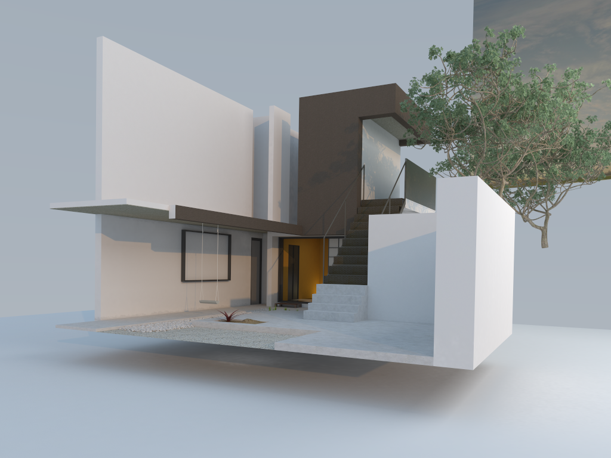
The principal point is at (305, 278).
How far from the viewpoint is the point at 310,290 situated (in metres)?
17.5

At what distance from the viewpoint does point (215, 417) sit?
6470 millimetres

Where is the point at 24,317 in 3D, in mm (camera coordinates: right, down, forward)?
(-9490, 1309, 17770)

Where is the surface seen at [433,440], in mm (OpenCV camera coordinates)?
(1391, 1758, 5725)

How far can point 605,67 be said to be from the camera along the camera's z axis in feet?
68.2

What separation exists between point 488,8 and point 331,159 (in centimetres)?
1530

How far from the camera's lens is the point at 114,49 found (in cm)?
1100

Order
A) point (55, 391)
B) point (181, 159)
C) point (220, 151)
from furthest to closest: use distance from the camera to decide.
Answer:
point (220, 151), point (181, 159), point (55, 391)

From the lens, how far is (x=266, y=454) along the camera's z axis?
5211 millimetres

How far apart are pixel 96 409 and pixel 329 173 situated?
9.20m

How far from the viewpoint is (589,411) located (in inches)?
276

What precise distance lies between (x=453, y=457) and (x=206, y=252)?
9830 mm

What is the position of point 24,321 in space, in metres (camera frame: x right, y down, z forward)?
(-8.82, 1.35, 16.52)

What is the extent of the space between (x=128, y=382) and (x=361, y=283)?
5404 millimetres

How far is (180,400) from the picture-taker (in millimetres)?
7238

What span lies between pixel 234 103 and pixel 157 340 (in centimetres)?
691

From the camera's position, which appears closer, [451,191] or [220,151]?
[451,191]

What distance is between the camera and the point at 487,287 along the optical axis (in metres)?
7.28

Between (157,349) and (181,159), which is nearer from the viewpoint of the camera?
(157,349)

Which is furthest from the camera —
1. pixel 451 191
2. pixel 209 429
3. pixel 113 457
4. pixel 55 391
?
pixel 55 391

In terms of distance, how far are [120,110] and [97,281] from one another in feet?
12.0

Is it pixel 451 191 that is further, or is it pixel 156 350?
pixel 156 350

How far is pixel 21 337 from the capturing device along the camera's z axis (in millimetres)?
12992
